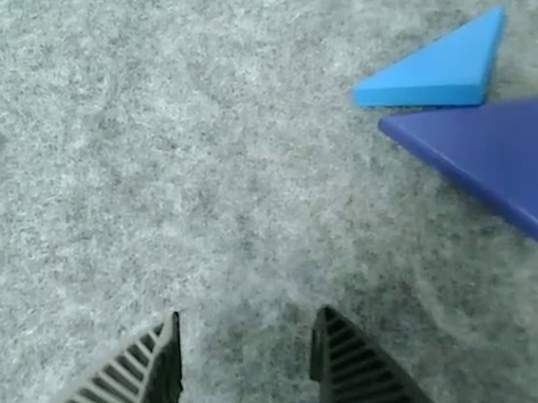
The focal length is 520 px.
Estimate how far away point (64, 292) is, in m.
0.162
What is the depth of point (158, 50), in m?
0.164
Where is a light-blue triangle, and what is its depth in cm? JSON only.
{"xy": [449, 72], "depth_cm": 13.8}
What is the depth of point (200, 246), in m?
0.157
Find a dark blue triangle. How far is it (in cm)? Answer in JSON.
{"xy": [512, 153], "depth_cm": 13.5}
